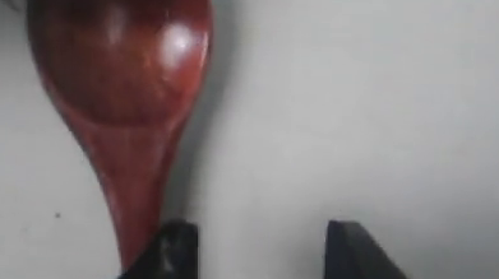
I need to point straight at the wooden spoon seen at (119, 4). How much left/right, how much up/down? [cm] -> 3.2 cm left, 4.3 cm up
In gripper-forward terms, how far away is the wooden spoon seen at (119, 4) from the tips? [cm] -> about 3.6 cm
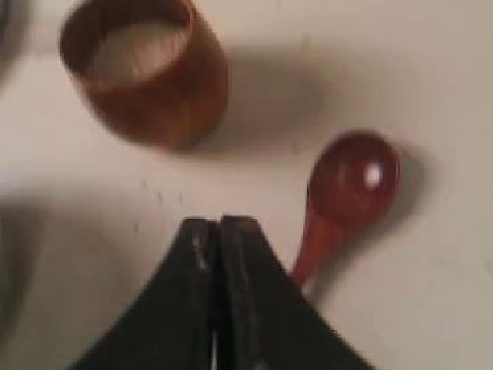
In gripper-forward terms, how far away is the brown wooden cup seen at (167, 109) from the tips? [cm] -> about 17.2 cm
